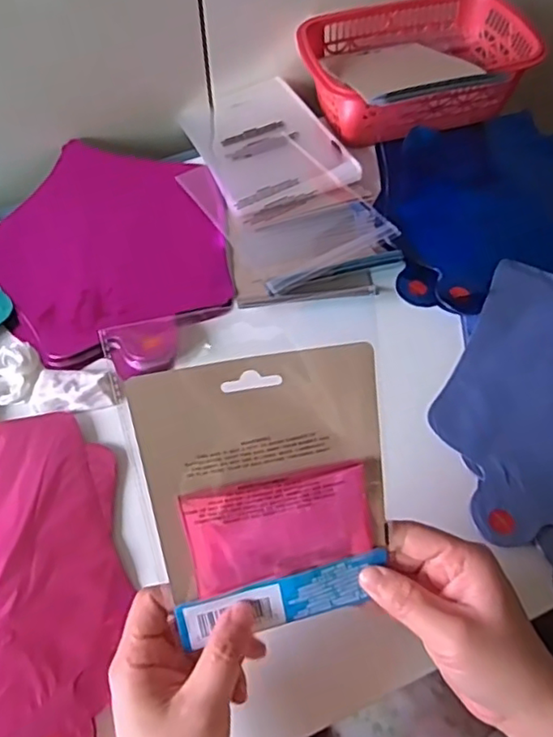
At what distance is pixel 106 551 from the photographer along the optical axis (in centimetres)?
41.1

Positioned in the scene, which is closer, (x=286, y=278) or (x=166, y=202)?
(x=286, y=278)

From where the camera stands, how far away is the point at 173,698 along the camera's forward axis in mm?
298

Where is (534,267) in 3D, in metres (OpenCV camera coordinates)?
(0.215, -0.088, 0.523)

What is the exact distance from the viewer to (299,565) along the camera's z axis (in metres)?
0.32

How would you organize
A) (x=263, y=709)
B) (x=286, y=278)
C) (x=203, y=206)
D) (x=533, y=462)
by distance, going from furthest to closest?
(x=203, y=206) > (x=286, y=278) > (x=533, y=462) > (x=263, y=709)

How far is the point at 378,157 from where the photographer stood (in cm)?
60.4

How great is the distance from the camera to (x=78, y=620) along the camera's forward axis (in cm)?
38.9

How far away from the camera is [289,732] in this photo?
0.38 meters

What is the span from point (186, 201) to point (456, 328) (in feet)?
0.87

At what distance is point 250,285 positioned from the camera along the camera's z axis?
1.663 ft

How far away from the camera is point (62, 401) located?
45.6 cm

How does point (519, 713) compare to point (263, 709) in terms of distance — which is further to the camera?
point (263, 709)

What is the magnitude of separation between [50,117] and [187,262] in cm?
31.2

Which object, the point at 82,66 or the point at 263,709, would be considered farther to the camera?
the point at 82,66

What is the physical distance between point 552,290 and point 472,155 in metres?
0.19

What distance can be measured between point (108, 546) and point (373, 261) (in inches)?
11.95

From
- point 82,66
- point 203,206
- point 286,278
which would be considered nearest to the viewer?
point 286,278

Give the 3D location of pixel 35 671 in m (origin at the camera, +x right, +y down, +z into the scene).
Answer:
(-0.146, 0.180, 0.372)

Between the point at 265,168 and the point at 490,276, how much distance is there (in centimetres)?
22.9

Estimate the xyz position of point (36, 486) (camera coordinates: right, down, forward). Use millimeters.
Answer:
(-171, 81, 428)

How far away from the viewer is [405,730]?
1.622 feet

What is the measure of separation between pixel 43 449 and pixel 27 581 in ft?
0.29
